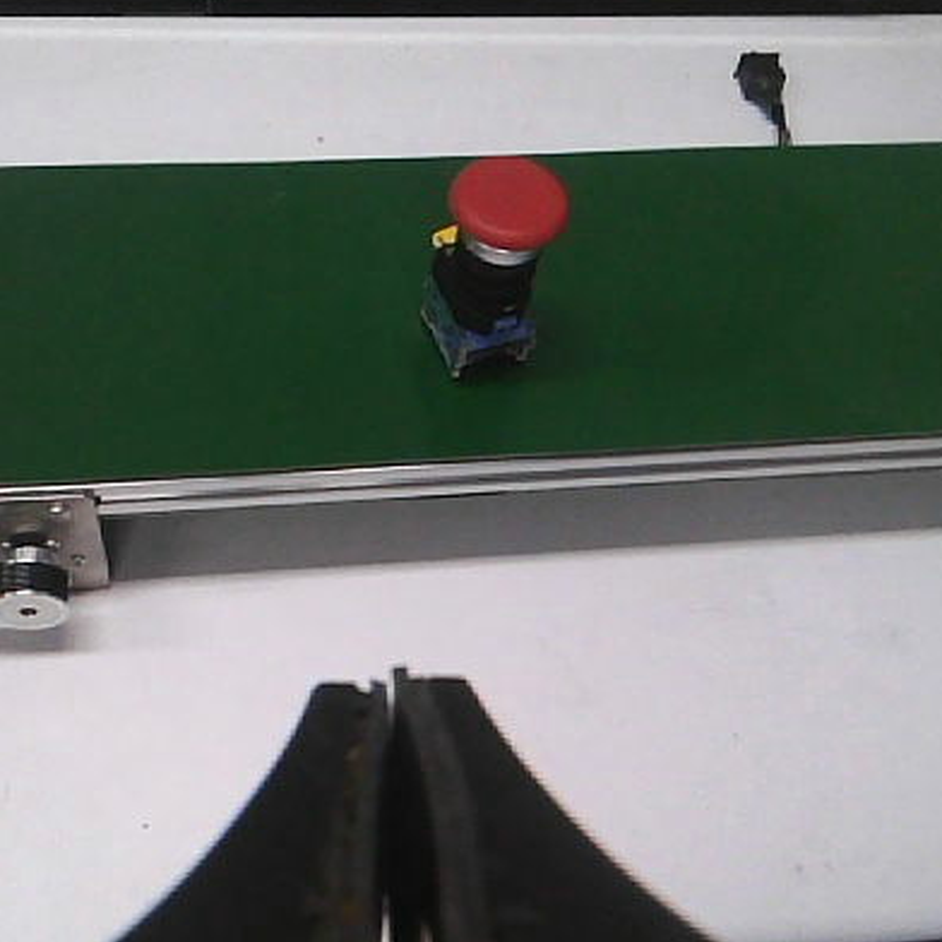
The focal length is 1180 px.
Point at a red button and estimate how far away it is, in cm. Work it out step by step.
Location: (508, 198)
Edge pixels: (450, 204), (568, 204)
Size in pixels = 568 − 450 = 118 px
Actual size ≈ 3.7 cm
Distance from the camera = focal length × actual size ÷ size in pixels = 1180 × 3.7 ÷ 118 = 37.0 cm
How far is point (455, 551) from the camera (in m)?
0.465
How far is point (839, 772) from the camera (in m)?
0.428
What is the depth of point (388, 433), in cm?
40.8
